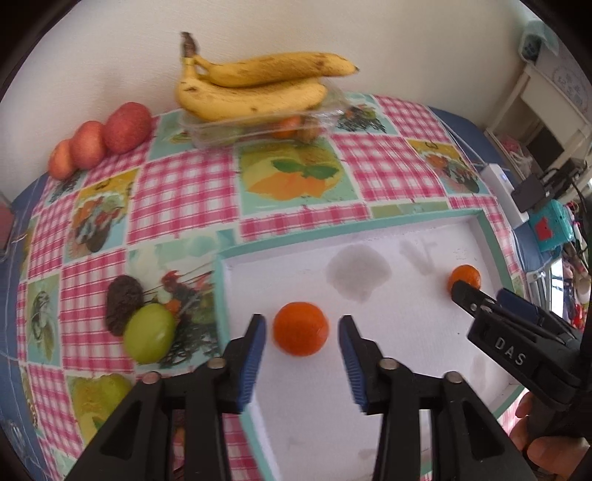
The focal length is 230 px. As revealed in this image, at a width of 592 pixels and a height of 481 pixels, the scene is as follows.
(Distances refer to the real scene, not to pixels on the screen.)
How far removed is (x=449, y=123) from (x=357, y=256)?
405 mm

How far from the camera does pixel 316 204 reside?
0.685ft

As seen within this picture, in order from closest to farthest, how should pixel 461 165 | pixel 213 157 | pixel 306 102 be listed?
1. pixel 306 102
2. pixel 213 157
3. pixel 461 165

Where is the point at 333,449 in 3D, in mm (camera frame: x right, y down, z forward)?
(28, 154, 137)

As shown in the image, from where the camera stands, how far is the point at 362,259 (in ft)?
0.644

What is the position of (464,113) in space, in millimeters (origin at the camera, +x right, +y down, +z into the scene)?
(404, -360, 357)

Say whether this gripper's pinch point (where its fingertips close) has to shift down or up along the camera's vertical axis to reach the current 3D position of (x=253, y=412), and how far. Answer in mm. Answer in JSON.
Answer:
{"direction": "down", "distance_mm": 78}

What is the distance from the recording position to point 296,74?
194mm

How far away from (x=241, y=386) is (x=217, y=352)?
110mm

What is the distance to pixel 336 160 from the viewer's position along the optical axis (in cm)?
23.7

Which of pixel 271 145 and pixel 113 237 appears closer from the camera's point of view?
pixel 113 237

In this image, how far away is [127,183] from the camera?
207mm

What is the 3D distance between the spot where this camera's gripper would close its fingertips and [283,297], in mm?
50

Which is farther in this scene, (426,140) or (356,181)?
(426,140)

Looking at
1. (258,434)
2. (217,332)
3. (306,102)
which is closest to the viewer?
(258,434)

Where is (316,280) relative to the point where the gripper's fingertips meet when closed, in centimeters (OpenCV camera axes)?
(1.4, -1.9, 5.6)

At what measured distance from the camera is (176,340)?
0.161 meters

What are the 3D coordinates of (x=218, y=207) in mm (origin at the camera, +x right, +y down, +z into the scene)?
(-77, -51, 200)

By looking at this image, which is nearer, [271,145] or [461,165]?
[271,145]

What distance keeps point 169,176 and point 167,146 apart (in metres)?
0.069

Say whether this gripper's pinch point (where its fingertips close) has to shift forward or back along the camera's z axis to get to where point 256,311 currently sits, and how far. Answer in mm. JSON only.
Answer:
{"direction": "forward", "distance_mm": 42}

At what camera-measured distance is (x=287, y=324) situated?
0.142m

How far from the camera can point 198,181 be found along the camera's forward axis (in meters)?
0.211

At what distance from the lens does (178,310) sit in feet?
0.559

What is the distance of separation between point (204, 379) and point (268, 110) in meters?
0.226

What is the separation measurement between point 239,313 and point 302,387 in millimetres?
76

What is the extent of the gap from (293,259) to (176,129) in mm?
262
